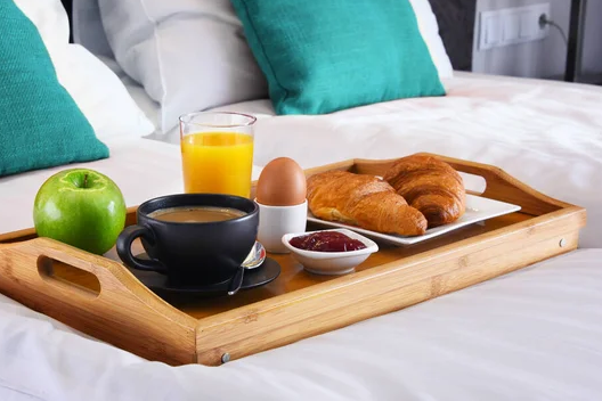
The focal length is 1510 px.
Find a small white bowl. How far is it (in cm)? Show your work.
Position in the image: (331, 256)
Edges: (291, 253), (376, 251)
Span in the image = sqrt((376 - 291)**2 + (253 - 251)**2) = 85 px
True span ~ 7.4 cm
Distance from the camera = focal length * true span / span in the image = 1510 * 7.4 / 85 = 131.5 cm
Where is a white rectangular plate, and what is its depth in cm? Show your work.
Position in the image: (469, 218)
Edges: (309, 220), (519, 209)
Span in the image = sqrt((519 - 309)**2 + (220 - 209)**2) = 210 px
True span ~ 20.7 cm
Distance from the camera = focal length * true span / span in the image = 1510 * 20.7 / 210 = 148.8 cm
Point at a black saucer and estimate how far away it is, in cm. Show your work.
Position in the image: (209, 289)
Edges: (143, 284), (279, 273)
Span in the image = sqrt((279 - 143)**2 + (284 - 273)**2) = 136 px
True span ~ 11.5 cm
Distance from the camera = focal length * true span / span in the image = 1510 * 11.5 / 136 = 127.7 cm
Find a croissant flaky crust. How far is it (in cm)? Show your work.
Position in the image: (363, 203)
Edges: (307, 185), (426, 224)
Span in the image = sqrt((426 - 307)**2 + (224 - 185)**2) = 125 px
True span ~ 11.9 cm
Distance from the camera = focal length * true span / span in the image = 1510 * 11.9 / 125 = 143.8 cm
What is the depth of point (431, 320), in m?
1.240
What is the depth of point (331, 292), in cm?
123.7
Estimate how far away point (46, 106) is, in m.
1.696
